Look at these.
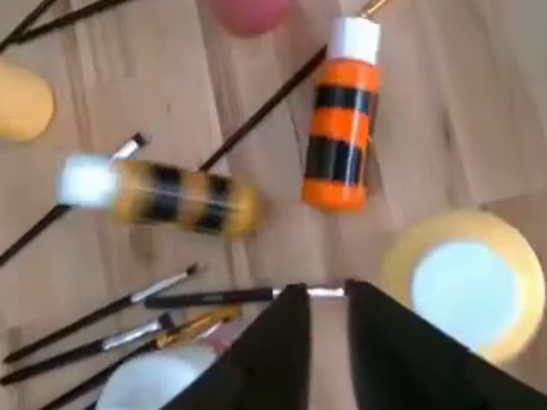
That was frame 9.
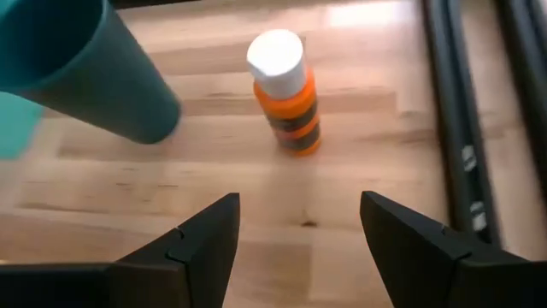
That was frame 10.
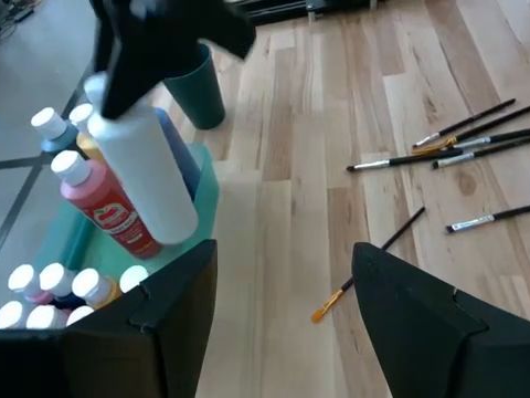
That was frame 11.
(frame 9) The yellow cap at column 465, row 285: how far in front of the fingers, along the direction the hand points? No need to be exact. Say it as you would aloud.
twenty-nine millimetres
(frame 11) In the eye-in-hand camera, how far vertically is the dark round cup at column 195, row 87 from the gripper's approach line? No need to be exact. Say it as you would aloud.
up thirty-six millimetres
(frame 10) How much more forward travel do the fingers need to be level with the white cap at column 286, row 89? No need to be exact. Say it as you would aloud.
forty-three millimetres
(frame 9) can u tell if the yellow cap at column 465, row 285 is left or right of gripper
right
